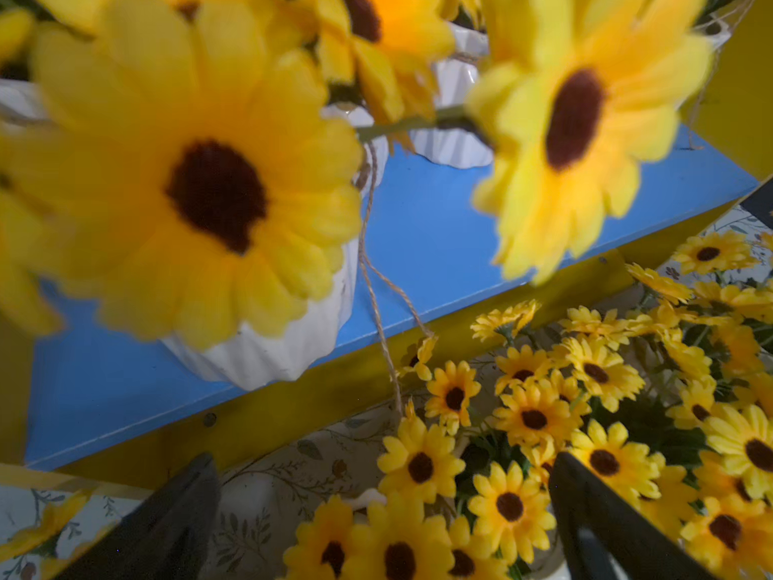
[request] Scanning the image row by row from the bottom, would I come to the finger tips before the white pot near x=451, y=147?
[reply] Yes.
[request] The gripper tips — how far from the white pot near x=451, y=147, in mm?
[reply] roughly 192 millimeters
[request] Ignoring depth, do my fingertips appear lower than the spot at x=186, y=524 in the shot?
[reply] No.
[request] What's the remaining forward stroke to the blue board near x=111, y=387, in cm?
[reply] 4.5 centimeters more.
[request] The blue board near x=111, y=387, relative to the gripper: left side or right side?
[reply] Left for the blue board near x=111, y=387.
